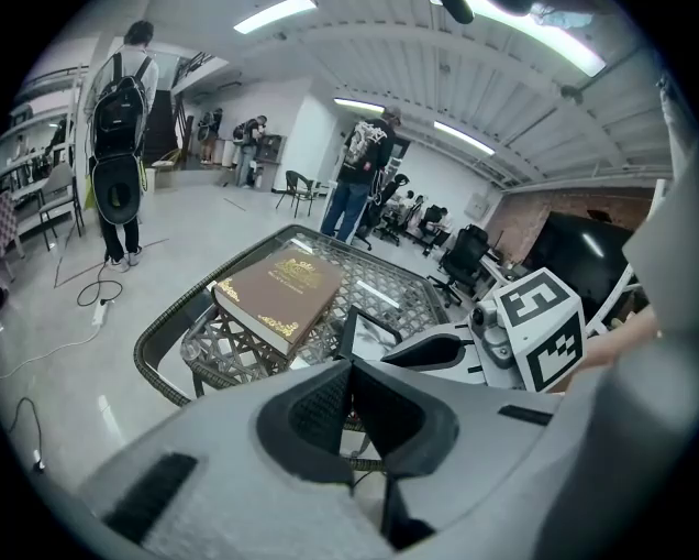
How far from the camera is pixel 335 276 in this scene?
0.342 m

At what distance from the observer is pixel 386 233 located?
3.520 m

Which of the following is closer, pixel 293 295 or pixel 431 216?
pixel 293 295

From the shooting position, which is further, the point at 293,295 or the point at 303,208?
the point at 303,208

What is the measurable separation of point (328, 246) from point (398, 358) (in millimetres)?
469

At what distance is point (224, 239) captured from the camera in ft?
4.644

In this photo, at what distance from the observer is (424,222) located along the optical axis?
419.1cm

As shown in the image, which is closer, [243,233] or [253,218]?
[243,233]

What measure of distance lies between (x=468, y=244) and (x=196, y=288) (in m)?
2.722

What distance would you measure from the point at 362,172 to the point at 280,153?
2666 millimetres

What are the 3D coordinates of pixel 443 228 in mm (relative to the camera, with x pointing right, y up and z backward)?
(2388, 1312, -3798)

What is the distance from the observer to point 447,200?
3808mm

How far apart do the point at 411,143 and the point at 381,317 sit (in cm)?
520.4

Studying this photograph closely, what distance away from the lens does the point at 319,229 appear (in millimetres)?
2247

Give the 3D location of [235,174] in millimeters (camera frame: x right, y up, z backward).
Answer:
(-2463, 2293, -2813)

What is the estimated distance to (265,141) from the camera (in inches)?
109.33

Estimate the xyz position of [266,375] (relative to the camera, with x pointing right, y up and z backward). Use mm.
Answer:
(-112, -130, -194)

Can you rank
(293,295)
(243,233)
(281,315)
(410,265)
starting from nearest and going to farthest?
(281,315)
(293,295)
(243,233)
(410,265)

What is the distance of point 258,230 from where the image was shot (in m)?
1.791

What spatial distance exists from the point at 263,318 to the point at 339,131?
17.548 ft

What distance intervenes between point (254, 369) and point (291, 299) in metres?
0.114

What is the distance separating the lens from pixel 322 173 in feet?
13.522

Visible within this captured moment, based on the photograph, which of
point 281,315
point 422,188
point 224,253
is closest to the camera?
point 281,315
